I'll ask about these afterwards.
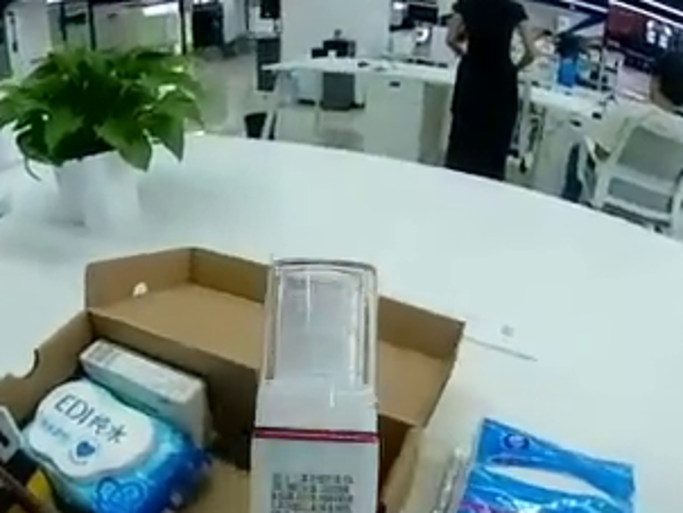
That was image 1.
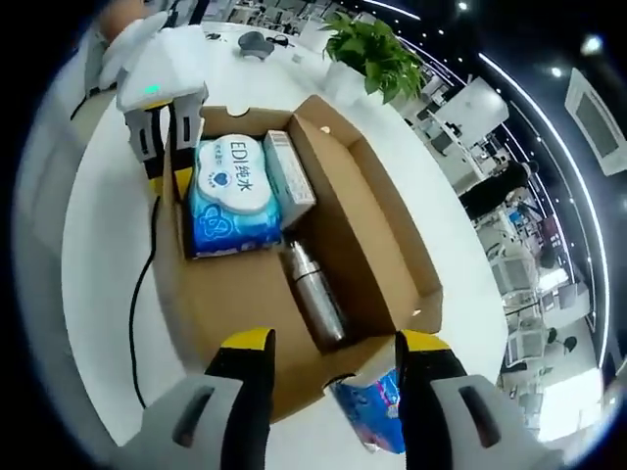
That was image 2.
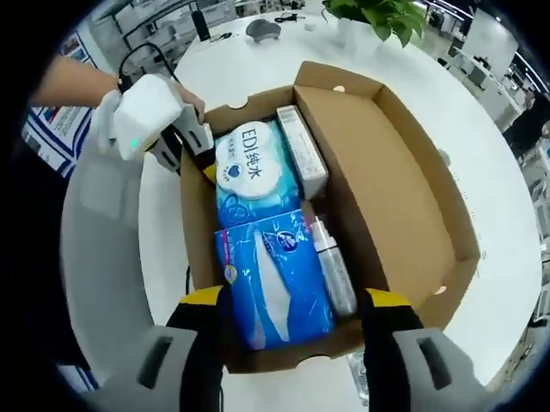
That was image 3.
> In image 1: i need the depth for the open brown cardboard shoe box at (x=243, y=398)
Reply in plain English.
Depth: 32.5 cm.
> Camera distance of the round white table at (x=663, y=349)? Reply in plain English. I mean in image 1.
Approximately 52.0 cm.
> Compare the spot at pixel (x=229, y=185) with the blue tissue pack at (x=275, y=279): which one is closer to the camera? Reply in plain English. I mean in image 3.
The blue tissue pack at (x=275, y=279) is the nearer one.
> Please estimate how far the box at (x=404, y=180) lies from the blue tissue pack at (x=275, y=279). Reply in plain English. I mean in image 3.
Close to 17.4 cm.
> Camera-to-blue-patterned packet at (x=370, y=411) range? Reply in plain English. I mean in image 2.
Looks like 16.3 cm.
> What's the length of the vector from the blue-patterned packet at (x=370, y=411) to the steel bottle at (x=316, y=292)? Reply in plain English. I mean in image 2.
About 15.2 cm, straight-line.
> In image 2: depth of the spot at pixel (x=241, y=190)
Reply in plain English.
That's 17.6 cm.
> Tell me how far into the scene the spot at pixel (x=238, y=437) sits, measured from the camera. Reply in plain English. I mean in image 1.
I'd estimate 34.2 cm.
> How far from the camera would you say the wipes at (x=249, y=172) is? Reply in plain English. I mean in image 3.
I'd estimate 18.8 cm.
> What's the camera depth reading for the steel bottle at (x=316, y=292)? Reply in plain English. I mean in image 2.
It's 20.9 cm away.
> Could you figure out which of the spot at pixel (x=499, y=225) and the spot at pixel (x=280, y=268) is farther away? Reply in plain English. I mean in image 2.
The spot at pixel (x=499, y=225) is further.
